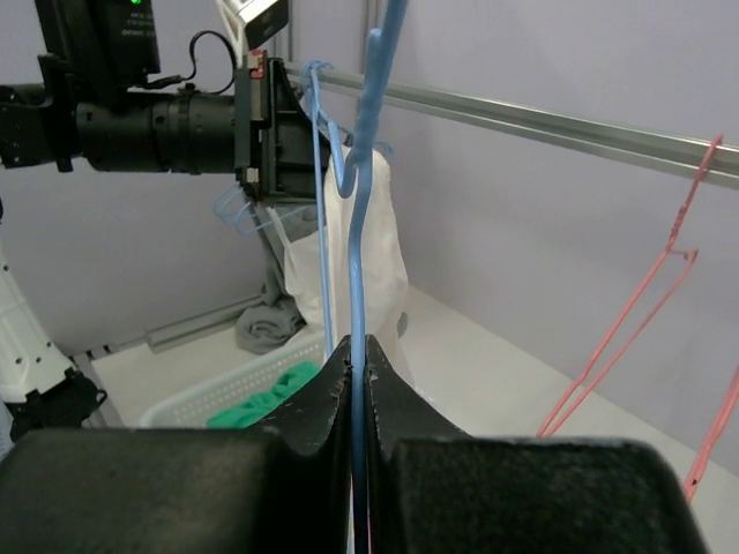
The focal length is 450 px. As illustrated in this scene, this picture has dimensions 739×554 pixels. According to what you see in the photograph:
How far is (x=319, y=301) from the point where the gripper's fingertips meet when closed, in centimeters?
68.3

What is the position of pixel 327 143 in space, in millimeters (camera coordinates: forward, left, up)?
(330, 31, 100)

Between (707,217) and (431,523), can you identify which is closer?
(431,523)

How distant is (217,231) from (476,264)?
556 millimetres

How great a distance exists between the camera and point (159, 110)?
0.999 ft

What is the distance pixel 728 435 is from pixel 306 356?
68.2cm

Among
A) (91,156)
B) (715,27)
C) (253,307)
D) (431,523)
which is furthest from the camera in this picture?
(253,307)

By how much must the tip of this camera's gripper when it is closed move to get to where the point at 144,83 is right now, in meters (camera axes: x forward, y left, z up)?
(0.154, 0.148, 0.154)

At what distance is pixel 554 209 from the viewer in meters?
0.81

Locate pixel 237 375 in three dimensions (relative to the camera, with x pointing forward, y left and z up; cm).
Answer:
(66.1, 19.4, -13.9)

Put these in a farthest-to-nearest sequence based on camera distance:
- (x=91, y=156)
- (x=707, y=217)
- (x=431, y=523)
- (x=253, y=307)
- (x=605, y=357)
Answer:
1. (x=253, y=307)
2. (x=605, y=357)
3. (x=707, y=217)
4. (x=91, y=156)
5. (x=431, y=523)

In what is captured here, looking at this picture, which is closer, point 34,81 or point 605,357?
point 34,81

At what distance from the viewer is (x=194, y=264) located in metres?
0.95

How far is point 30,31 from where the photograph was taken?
62.6 centimetres

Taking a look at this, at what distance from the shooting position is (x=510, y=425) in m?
0.76

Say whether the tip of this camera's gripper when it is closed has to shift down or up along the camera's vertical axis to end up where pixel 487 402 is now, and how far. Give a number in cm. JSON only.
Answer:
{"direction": "down", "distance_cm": 19.7}

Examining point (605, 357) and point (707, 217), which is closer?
point (707, 217)

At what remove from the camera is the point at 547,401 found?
2.701 ft

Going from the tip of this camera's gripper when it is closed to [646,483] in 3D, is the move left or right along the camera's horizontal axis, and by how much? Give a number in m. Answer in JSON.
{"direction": "right", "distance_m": 0.023}

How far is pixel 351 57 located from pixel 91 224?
628 millimetres

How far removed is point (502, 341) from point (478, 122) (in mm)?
576

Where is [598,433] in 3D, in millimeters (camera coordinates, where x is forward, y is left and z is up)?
(764, -391, -260)

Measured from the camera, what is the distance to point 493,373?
87.8cm

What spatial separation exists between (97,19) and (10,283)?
365 mm

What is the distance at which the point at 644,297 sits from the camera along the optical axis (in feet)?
2.43

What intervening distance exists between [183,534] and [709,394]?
0.89 m

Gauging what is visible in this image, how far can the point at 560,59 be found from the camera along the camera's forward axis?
0.73 meters
